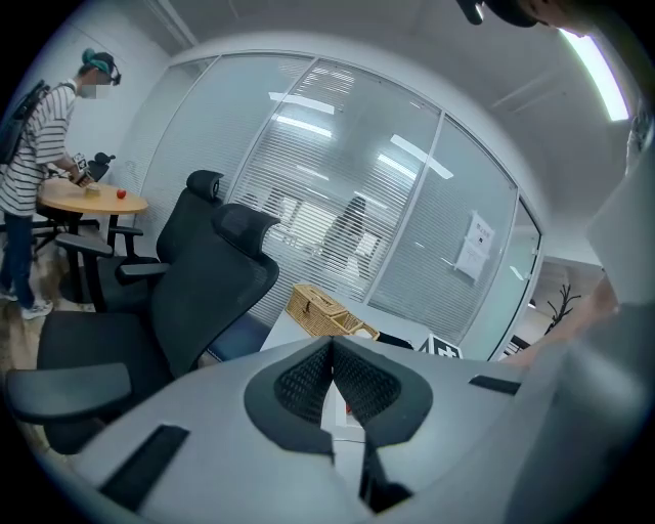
Input: How far apart are the surface at (x=333, y=238) and the surface at (x=349, y=289) in real space, point to point? In centimeters, please. Use a full sentence.
Output: distance from the surface at (x=333, y=238) to the surface at (x=349, y=289) is roughly 32.7 centimetres
Input: Straight-line distance, the surface at (x=406, y=272) to the surface at (x=335, y=155)? In centimeters, please. Use a full sentence.
Output: Measured point to point, the surface at (x=406, y=272) and the surface at (x=335, y=155) are 86.0 centimetres apart.
Input: What's the distance from my viewpoint to the surface at (x=388, y=265)? In centimeters, please. Use a full sentence.
Output: The surface at (x=388, y=265) has a depth from the camera of 93.0 centimetres.
Input: How far does the surface at (x=344, y=286) lie from the point of view of this shot? In centimeters, please. Use a full sentence.
Output: By my estimate, the surface at (x=344, y=286) is 94.6 centimetres from the camera.
Input: What's the camera's distance to the surface at (x=349, y=289)? In centimeters, please. Use a full sentence.
Output: The distance between the lens and the surface at (x=349, y=289) is 95.0 centimetres.
Input: Which is nearest the camera out of the surface at (x=335, y=155) and the surface at (x=406, y=272)? Use a full sentence.
Output: Of the surface at (x=335, y=155) and the surface at (x=406, y=272), the shallower in depth is the surface at (x=335, y=155).
Input: What's the 3D distance the surface at (x=344, y=286) to the surface at (x=388, y=265)? In centimeters, please. Use a full sentence.
Output: A string stretched from the surface at (x=344, y=286) to the surface at (x=388, y=265) would measure 30.5 centimetres.
Input: Report the depth value at the surface at (x=333, y=238). In centimeters, please. Use a full sentence.
Output: The camera is separated from the surface at (x=333, y=238) by 89.7 centimetres.
